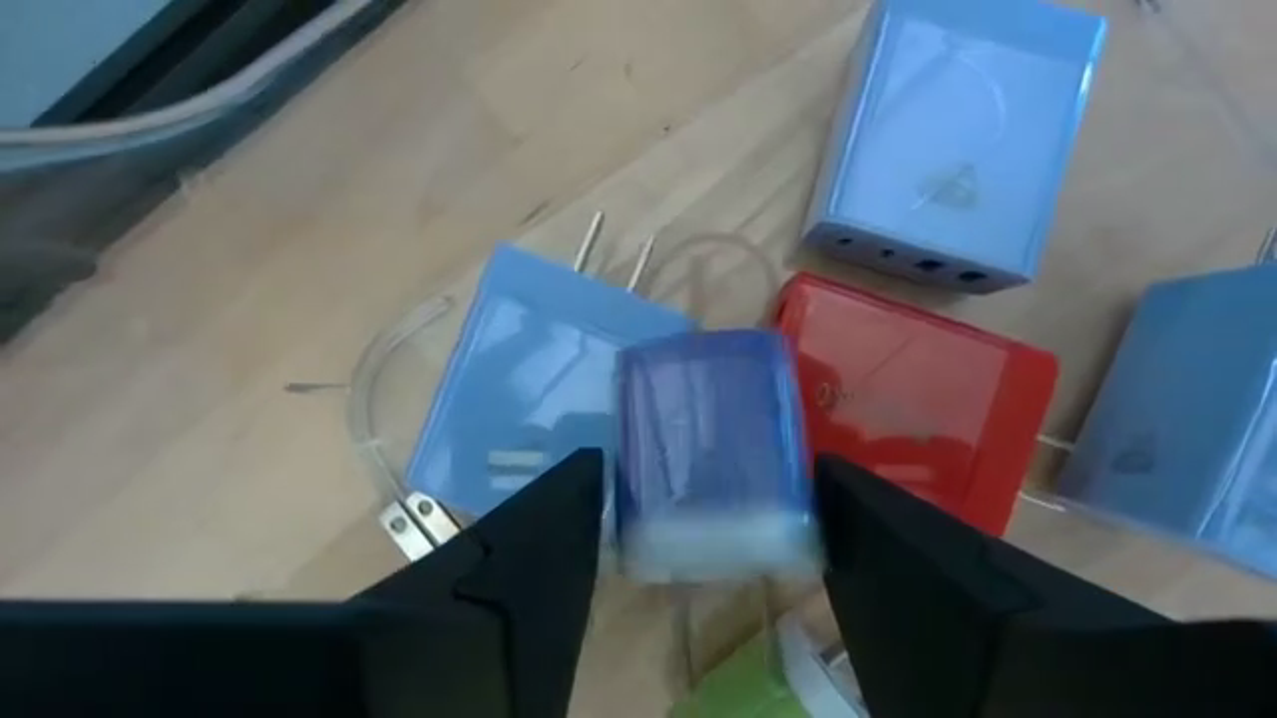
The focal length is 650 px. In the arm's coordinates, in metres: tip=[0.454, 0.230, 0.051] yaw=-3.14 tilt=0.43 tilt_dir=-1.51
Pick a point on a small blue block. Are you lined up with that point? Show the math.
Small blue block: pixel (711, 457)
Spot straight below the gripper: (704, 477)
Gap right in the picture ~ 0.000 m
Gap up in the picture ~ 0.004 m
Picture right, in the arm's axes = (cos(yaw), sin(yaw)) = (cos(-3.14), sin(-3.14)) = (-1.000, -0.002)
Picture up, in the arm's axes = (-sin(yaw), cos(yaw)) = (0.002, -1.000)
Move = gap right * picture right + gap up * picture up = 0.000 * (-1.000, -0.002) + 0.004 * (0.002, -1.000) = (0.000, -0.004) m
Target = tip + move = (0.454, 0.230) + (0.000, -0.004) = (0.454, 0.226) m
Length of the move = sqrt(0.000**2 + (-0.004)**2) = 0.004 m
Lined up (within 0.02 m)? 0.004 < 0.02, so yes
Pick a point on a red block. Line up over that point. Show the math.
Red block: pixel (918, 399)
Spot straight below the gripper: (704, 477)
Gap right in the picture ~ 0.044 m
Gap up in the picture ~ 0.014 m
Picture right, in the arm's axes = (cos(yaw), sin(yaw)) = (cos(-3.14), sin(-3.14)) = (-1.000, -0.002)
Picture up, in the arm's axes = (-sin(yaw), cos(yaw)) = (0.002, -1.000)
Move = gap right * picture right + gap up * picture up = 0.044 * (-1.000, -0.002) + 0.014 * (0.002, -1.000) = (-0.044, -0.014) m
Target = tip + move = (0.454, 0.230) + (-0.044, -0.014) = (0.410, 0.216) m
Length of the move = sqrt((-0.044)**2 + (-0.014)**2) = 0.046 m
Lined up before the move (within 0.02 m)? 0.046 >= 0.02, so no
